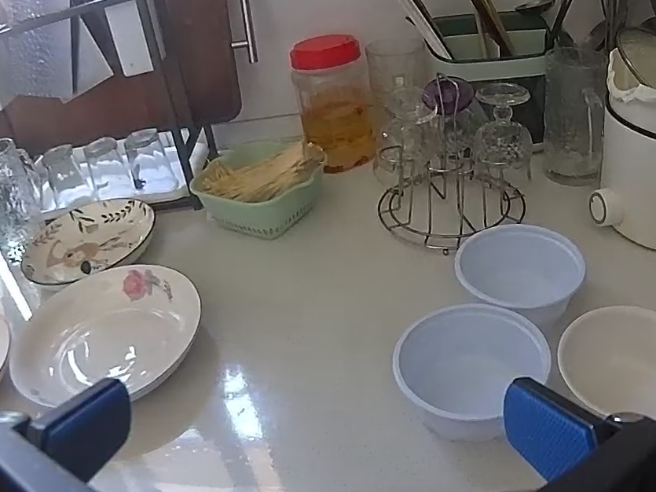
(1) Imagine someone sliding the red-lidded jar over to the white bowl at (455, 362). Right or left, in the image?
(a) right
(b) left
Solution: (a)
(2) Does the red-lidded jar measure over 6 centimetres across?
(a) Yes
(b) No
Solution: (a)
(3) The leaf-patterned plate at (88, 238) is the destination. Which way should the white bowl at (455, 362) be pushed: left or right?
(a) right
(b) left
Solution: (b)
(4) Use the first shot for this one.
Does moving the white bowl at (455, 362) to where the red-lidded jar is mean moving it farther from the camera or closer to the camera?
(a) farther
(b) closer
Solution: (a)
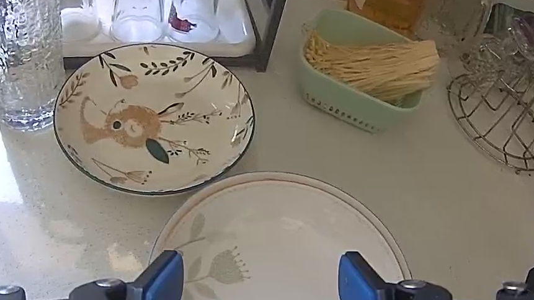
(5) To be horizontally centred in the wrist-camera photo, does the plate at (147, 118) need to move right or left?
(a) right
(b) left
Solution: (a)
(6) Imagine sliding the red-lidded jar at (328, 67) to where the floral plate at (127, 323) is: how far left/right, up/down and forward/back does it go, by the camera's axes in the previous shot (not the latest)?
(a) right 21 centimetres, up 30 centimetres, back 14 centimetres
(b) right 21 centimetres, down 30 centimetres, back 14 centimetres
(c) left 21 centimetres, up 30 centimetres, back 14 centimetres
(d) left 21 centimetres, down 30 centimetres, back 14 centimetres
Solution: (d)
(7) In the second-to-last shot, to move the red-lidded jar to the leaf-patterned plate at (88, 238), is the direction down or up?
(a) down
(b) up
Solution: (a)
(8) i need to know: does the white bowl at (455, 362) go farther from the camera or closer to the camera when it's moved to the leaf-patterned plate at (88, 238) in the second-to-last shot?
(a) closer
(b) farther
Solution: (b)
